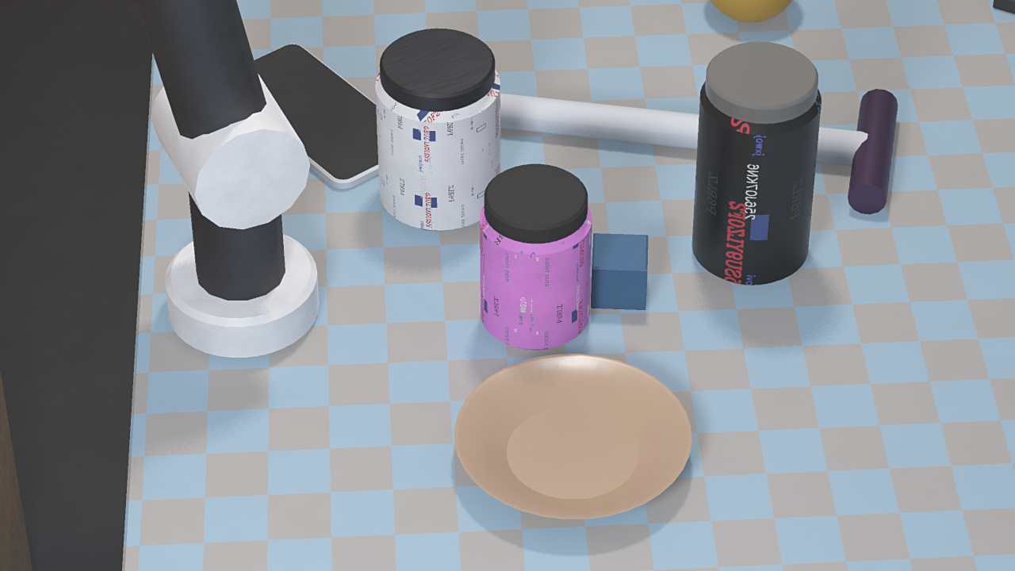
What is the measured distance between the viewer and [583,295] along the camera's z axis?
73.02 inches

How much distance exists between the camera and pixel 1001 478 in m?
1.781

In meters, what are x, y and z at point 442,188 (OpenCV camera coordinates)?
(-0.044, -0.066, 1.930)

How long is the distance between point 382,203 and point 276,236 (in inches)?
5.93

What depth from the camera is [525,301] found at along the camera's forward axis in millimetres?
1836

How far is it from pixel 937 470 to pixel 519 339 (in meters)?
0.284

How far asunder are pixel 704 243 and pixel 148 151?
411mm

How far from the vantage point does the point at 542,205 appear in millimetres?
1815

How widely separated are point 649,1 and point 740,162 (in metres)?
0.353

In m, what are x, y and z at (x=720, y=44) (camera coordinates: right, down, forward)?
(0.159, -0.180, 2.125)

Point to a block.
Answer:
(619, 271)

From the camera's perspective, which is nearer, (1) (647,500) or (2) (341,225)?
(1) (647,500)

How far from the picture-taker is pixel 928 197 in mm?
1989

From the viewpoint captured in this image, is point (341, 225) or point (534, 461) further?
point (341, 225)

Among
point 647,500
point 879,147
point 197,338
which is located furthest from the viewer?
point 879,147

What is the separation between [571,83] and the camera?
2.089 metres

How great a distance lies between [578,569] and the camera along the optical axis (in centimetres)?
172.3

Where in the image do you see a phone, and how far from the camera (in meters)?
(323, 115), 2.048 meters

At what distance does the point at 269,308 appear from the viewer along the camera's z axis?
6.067 ft
